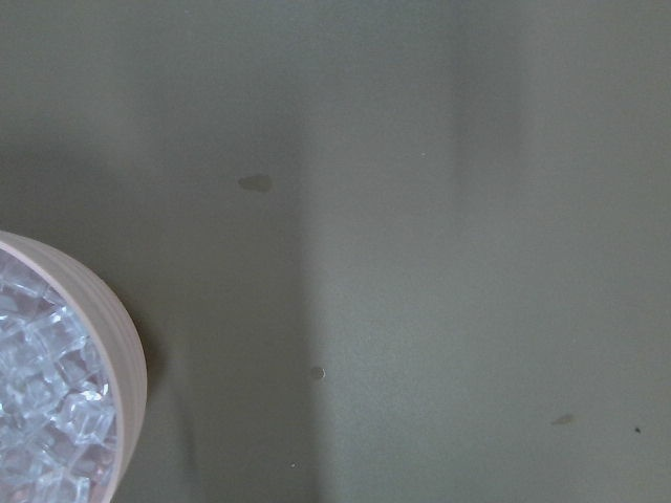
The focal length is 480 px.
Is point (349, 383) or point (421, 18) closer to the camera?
point (421, 18)

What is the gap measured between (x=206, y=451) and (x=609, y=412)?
28.1cm

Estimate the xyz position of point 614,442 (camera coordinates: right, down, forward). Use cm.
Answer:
(18.8, 13.1, 32.7)

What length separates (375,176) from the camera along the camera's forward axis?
31.6cm

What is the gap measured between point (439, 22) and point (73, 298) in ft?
0.864

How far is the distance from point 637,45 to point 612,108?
4.0 centimetres

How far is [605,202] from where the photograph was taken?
0.308m

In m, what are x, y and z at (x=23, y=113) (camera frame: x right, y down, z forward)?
(-0.212, -0.092, 0.327)

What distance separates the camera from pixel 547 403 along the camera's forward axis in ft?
1.073

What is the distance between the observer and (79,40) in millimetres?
319

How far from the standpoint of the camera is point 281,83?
0.313 meters

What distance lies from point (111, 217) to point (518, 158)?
273 millimetres

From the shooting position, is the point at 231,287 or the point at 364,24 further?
the point at 231,287

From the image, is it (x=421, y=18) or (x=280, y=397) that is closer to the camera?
(x=421, y=18)

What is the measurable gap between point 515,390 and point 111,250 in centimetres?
29.2

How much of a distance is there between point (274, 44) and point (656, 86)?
0.240m

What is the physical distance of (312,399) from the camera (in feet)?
1.109

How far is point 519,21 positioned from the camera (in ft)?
0.981

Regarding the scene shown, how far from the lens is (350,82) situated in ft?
1.018

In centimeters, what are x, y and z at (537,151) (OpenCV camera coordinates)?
(12.7, -6.3, 30.7)

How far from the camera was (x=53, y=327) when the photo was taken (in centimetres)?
28.5
